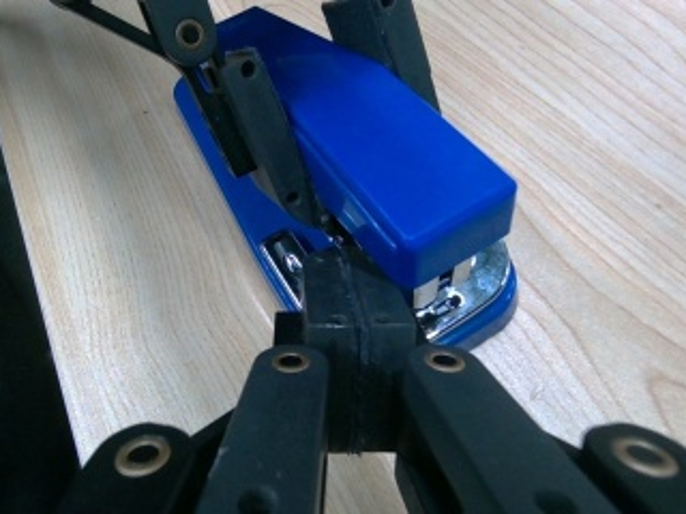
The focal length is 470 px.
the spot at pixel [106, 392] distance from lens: 12.4 centimetres
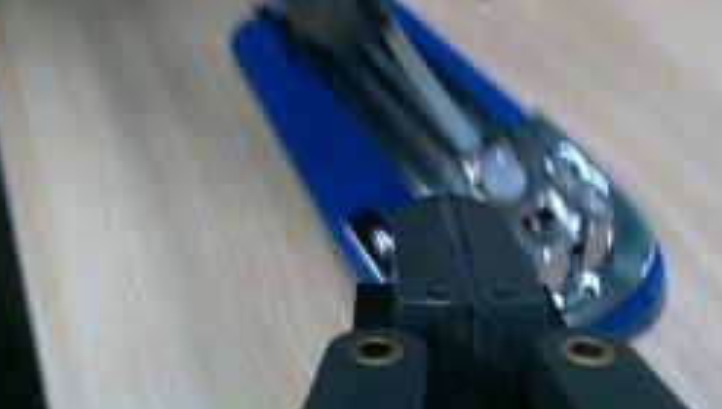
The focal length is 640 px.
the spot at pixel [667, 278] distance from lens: 13.3 centimetres
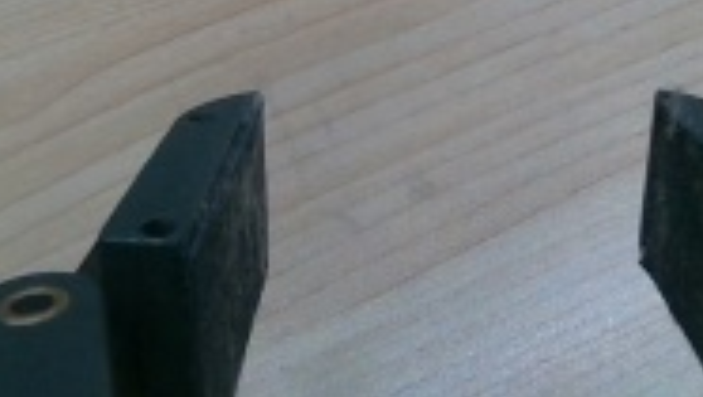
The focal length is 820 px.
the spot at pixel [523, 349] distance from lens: 14.7 centimetres
